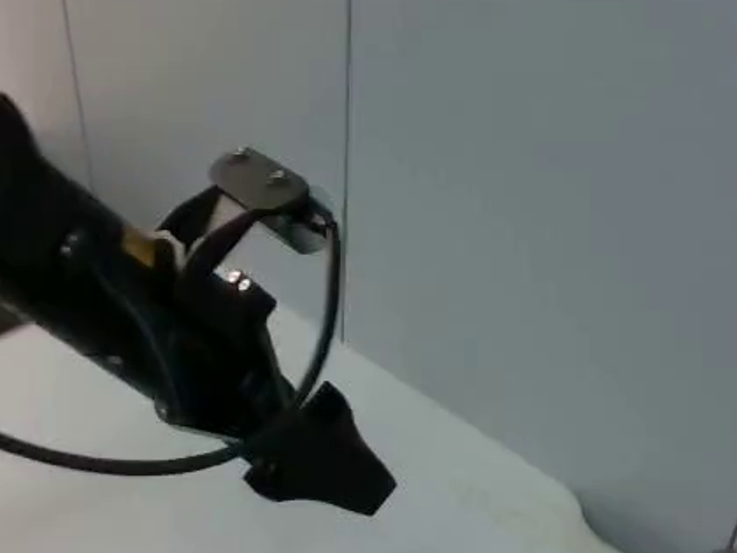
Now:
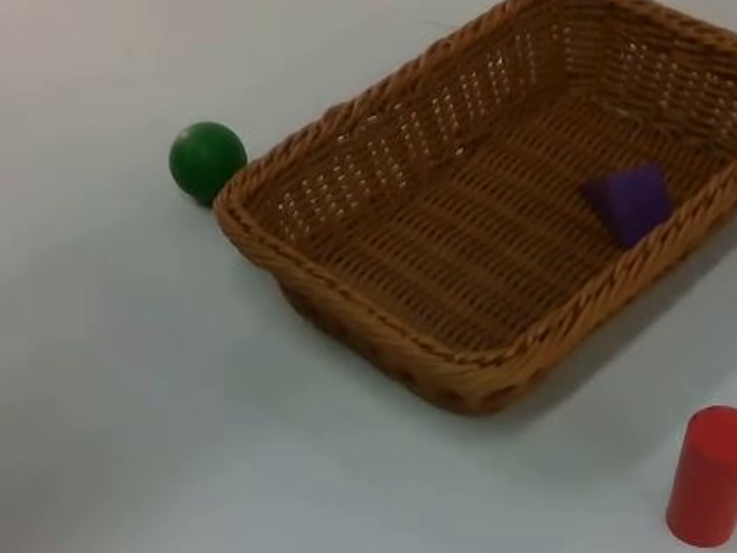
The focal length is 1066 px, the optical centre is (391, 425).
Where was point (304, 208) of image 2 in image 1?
out of view
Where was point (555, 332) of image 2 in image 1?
out of view
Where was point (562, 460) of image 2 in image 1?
out of view
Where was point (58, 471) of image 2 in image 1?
out of view
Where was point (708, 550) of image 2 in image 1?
out of view
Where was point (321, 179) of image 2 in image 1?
out of view
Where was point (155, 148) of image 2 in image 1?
out of view
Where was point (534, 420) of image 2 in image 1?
out of view
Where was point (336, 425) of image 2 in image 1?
out of view
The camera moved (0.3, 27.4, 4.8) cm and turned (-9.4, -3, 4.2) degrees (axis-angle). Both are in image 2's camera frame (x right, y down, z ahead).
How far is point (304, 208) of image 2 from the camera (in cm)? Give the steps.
In image 1: out of view, so can't triangulate
Depth ≈ 56.7 cm
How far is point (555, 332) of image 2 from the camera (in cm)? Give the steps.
In image 1: out of view, so can't triangulate
Depth ≈ 45.6 cm
